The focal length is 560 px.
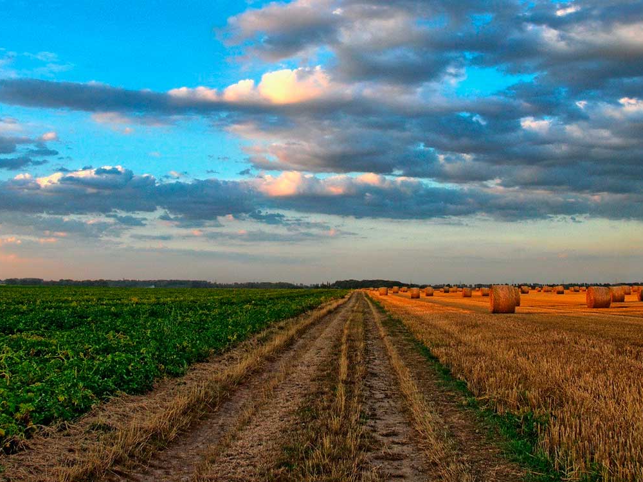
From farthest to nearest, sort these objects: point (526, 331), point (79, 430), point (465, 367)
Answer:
point (526, 331) → point (465, 367) → point (79, 430)

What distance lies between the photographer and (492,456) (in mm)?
7285

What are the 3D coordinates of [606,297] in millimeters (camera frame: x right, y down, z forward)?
(22578, 4493, 43647)

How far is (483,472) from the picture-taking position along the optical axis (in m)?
6.70

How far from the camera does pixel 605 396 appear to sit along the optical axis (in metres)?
9.46

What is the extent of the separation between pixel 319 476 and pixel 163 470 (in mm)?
2050

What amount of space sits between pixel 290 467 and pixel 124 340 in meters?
12.2

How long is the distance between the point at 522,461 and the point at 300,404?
4.32 meters

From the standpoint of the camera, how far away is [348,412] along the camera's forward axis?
31.2 ft

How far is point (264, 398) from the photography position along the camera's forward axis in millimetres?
11014

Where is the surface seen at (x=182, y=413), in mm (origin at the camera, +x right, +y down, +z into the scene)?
(-2383, 2985, 9754)

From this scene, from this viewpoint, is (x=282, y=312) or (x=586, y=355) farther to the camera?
(x=282, y=312)

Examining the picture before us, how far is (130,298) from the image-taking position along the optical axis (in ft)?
196

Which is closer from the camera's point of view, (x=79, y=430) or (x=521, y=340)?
(x=79, y=430)

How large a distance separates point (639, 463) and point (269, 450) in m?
4.57

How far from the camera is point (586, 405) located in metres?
8.80

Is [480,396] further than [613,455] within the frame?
Yes

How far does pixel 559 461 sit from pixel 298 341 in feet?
49.3

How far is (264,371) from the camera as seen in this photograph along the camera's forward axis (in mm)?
14325

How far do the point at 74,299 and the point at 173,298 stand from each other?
10333 mm

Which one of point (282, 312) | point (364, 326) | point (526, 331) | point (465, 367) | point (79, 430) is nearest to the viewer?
point (79, 430)

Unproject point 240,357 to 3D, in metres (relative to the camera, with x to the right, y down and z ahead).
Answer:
(-2.37, 3.45, 16.61)

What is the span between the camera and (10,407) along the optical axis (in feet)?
28.5
